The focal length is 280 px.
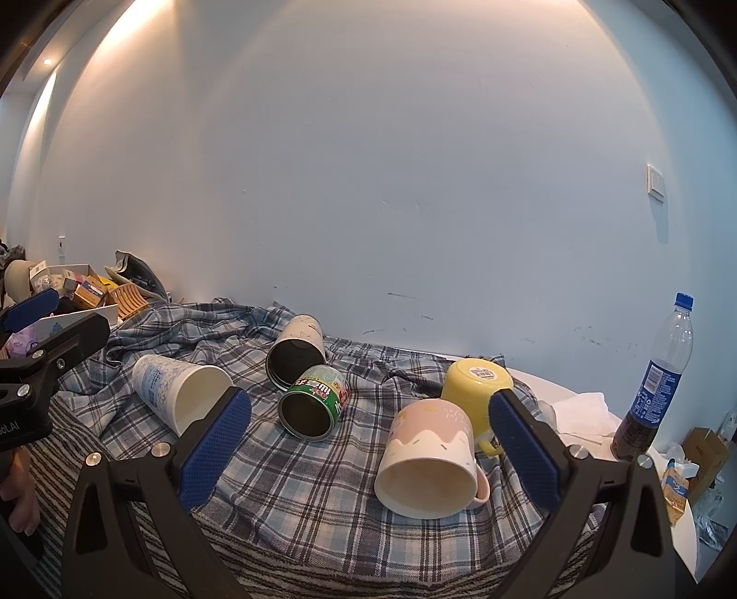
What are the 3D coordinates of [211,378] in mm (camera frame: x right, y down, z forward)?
(-161, 73, 255)

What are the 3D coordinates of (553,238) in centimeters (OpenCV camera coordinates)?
(40.1, -14.8, 50.3)

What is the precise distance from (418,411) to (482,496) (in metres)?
0.113

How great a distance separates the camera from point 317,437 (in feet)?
0.942

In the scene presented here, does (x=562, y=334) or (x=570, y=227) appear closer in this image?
(x=570, y=227)

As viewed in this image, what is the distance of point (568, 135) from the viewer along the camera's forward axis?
434mm

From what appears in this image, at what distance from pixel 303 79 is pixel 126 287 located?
0.606 metres

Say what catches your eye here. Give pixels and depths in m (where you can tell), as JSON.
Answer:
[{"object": "marbled tumbler", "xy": [297, 350], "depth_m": 0.393}, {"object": "green can", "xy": [316, 401], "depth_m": 0.281}, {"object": "yellow mug", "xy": [477, 387], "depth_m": 0.278}, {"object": "white table", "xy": [540, 386], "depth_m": 0.467}, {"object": "cola bottle", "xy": [657, 392]}, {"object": "pink-and-white mug", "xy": [431, 459], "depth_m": 0.179}]

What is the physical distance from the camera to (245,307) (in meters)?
0.559

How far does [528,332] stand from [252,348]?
1.899 feet

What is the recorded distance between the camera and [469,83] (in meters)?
0.435

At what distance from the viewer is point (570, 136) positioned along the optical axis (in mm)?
433

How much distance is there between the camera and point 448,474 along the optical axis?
18.1 cm

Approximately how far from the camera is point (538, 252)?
20.28 inches

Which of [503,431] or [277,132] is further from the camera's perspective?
[277,132]

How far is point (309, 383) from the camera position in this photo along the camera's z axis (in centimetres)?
29.4

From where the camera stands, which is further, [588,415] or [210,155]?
[210,155]

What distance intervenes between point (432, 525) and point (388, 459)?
8.3 centimetres
